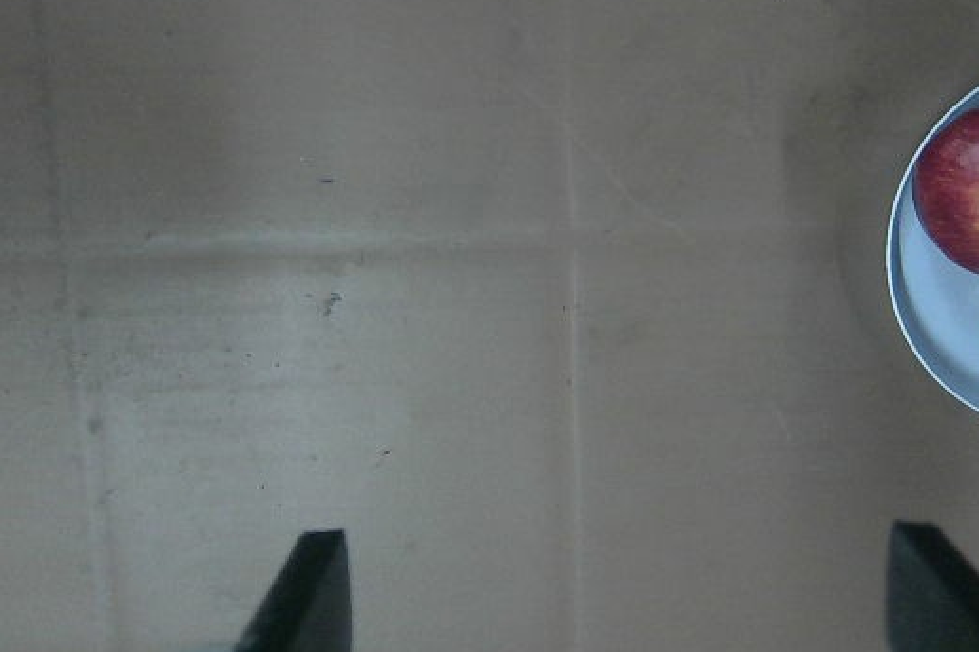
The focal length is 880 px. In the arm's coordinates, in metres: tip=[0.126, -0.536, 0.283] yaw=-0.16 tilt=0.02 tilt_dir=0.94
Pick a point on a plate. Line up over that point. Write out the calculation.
Plate: pixel (924, 306)
Going straight down, the gripper lands at: (569, 306)
Offset right in the image ~ 0.173 m
Offset up in the image ~ -0.001 m
Image right, in the arm's axes = (cos(yaw), sin(yaw)) = (cos(-0.16), sin(-0.16)) = (0.987, -0.159)
Image up, in the arm's axes = (-sin(yaw), cos(yaw)) = (0.159, 0.987)
Move = offset right * image right + offset up * image up = 0.173 * (0.987, -0.159) + (-0.001) * (0.159, 0.987) = (0.171, -0.028) m
New position = tip + move = (0.126, -0.536) + (0.171, -0.028) = (0.297, -0.564) m
Distance to move = sqrt(0.171**2 + (-0.028)**2) = 0.173 m
Lined up to begin with (within 0.02 m)? 0.173 >= 0.02, so no
